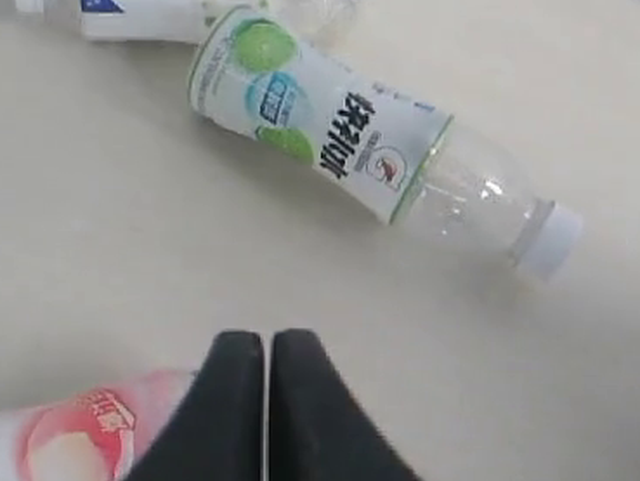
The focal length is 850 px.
Query: In terms of distance from the camera, by what margin does the point at column 633, row 306 exceed the point at column 202, row 388?
Result: 397 mm.
Query: Compared with the point at column 148, row 426, is the point at column 248, row 214 farther from the camera? Return a boolean.
Result: True
Query: Identify whichever of the point at column 526, row 30 and the point at column 540, row 214 lies farther from the camera.
Result: The point at column 526, row 30 sits farther back.
Query: So is the point at column 262, row 131 further from the camera than 250 mm, would you say? Return a boolean.
Result: True
Query: What's the spatial distance between the point at column 262, row 131 and the point at column 248, row 214?
Result: Around 51 mm.
Query: How far apart are the point at column 202, row 388 and the point at column 540, row 214 in real space, point to point?
Result: 382 mm or so.
Query: How far is the point at column 633, row 306 away from the point at column 148, row 426?
Result: About 287 mm, straight-line.
